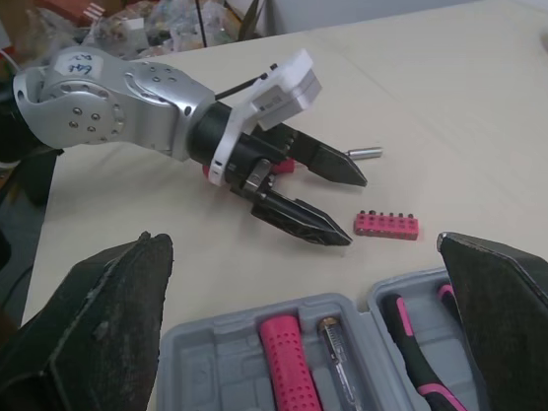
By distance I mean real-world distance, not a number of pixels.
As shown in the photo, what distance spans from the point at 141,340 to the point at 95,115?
0.240 m

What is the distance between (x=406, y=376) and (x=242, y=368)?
90 mm

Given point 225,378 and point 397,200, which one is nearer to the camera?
point 225,378

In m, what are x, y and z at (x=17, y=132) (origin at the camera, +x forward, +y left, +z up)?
(0.277, 0.186, 0.053)

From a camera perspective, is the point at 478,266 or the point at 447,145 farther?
the point at 447,145

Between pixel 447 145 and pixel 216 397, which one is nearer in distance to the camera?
pixel 216 397

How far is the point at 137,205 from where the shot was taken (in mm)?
354

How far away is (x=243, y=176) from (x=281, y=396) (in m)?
0.149

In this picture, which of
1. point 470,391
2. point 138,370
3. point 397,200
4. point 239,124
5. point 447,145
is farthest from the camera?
point 447,145

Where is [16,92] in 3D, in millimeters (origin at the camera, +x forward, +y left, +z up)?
(266, 179, 78)

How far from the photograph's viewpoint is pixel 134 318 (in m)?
0.073

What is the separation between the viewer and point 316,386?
20.2cm

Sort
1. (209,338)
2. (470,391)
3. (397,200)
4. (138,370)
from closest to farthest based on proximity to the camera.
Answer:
1. (138,370)
2. (470,391)
3. (209,338)
4. (397,200)

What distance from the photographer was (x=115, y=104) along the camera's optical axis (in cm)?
27.2

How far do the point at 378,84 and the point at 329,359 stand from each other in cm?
40.7

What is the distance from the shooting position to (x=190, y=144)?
0.292 m

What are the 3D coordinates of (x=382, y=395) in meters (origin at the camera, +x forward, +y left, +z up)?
(0.190, -0.055, -0.097)

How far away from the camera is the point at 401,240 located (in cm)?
29.4

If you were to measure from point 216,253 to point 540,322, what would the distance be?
252 millimetres

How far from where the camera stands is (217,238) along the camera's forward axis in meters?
0.310

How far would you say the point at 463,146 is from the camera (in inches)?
15.32

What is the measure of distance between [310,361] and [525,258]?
16.6 centimetres

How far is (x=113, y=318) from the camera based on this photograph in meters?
0.065
